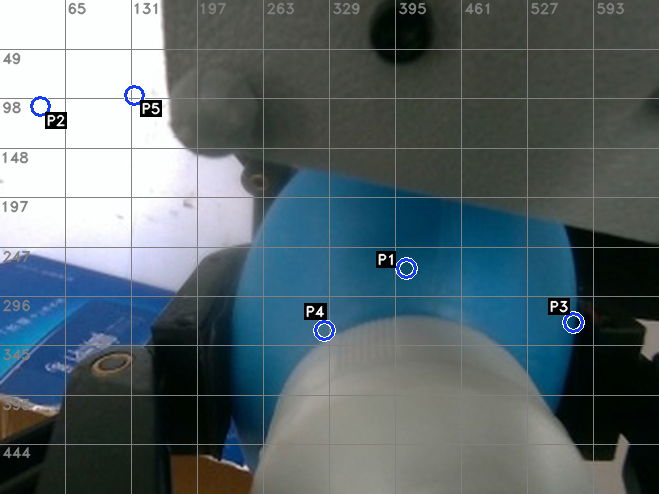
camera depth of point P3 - 8 centimetres.
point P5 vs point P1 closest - Point P1.
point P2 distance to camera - 34 centimetres.
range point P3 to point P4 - 4 centimetres.
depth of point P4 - 7 centimetres.
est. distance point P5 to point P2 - 8 centimetres.
